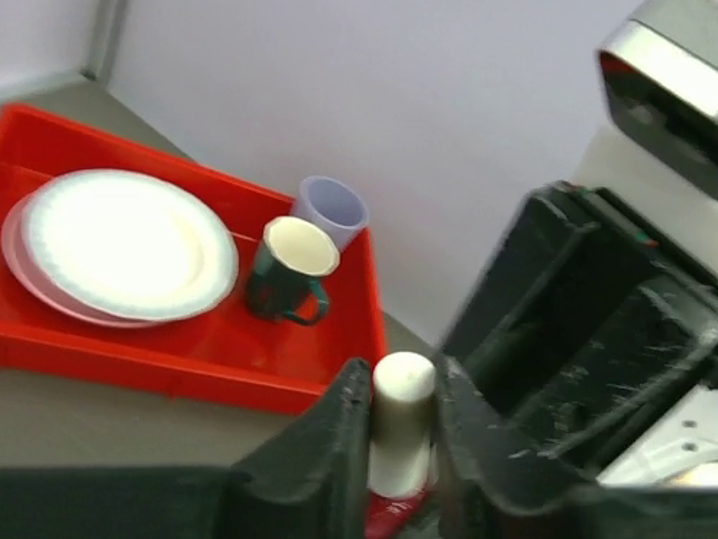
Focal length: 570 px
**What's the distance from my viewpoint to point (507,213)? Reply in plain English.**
Maybe 718mm.

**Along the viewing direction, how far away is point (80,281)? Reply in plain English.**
Around 562mm.

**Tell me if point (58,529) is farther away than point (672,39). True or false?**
False.

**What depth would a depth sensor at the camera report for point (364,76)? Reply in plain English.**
719mm or so.

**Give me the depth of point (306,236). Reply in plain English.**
Approximately 655mm.

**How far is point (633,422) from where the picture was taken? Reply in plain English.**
That's 167mm.

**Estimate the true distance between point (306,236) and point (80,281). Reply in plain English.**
Around 233mm, point to point.

